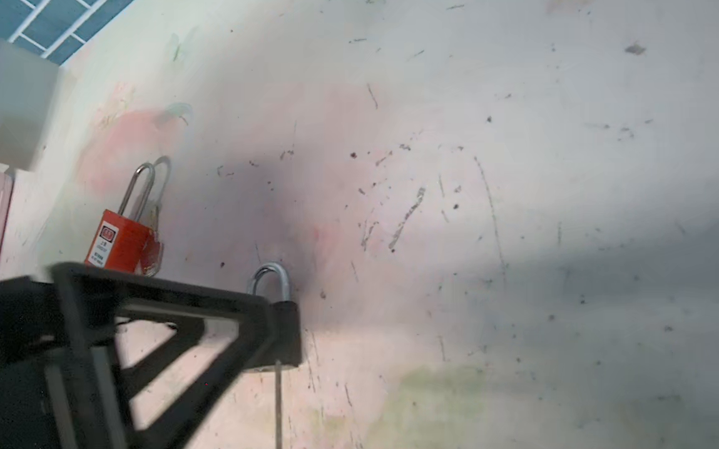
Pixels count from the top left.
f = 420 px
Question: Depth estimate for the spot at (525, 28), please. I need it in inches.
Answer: Around 7.6 in

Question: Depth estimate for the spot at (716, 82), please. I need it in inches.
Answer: Around 6.1 in

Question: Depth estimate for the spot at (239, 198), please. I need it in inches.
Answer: Around 9.7 in

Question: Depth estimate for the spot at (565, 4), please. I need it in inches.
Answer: Around 7.4 in

